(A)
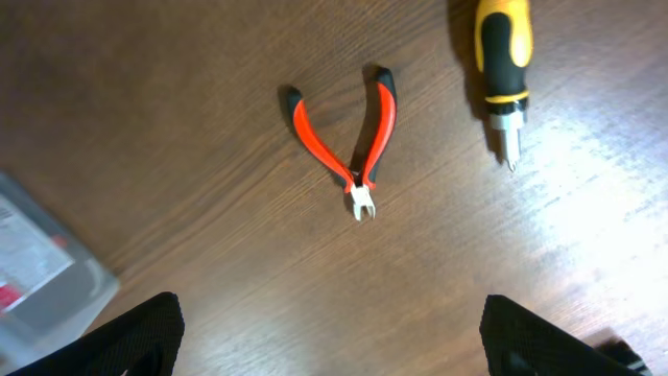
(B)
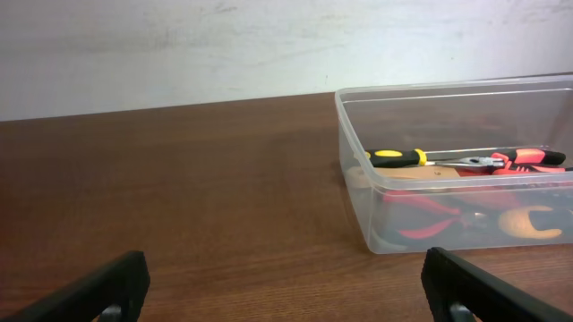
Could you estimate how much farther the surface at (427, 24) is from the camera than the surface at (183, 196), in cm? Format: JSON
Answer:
{"estimate_cm": 19.3}
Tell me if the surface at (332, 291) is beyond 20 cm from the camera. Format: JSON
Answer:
{"estimate": true}
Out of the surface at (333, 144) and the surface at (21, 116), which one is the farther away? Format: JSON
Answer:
{"estimate": "surface at (21, 116)"}
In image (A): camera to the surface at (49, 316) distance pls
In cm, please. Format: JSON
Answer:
{"estimate_cm": 30.8}
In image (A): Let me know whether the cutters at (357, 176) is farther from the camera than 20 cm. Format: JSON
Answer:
{"estimate": true}
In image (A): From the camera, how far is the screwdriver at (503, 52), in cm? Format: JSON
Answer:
{"estimate_cm": 19.8}
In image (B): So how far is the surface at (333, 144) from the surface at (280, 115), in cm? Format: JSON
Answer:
{"estimate_cm": 13.5}
